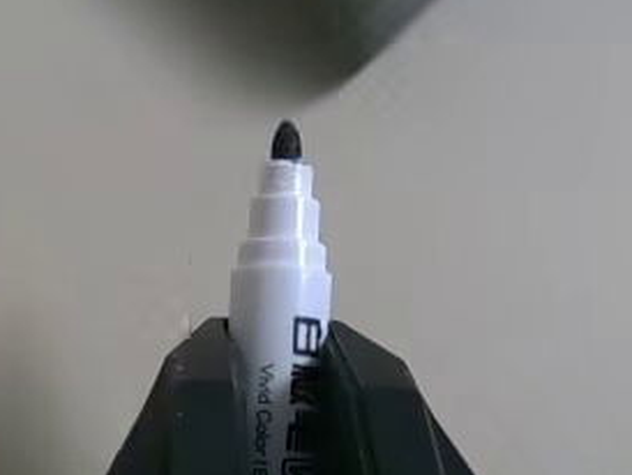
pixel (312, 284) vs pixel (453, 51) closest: pixel (312, 284)
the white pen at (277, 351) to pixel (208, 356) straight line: 0.009 metres
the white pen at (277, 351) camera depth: 0.114 metres
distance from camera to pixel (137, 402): 0.162 metres
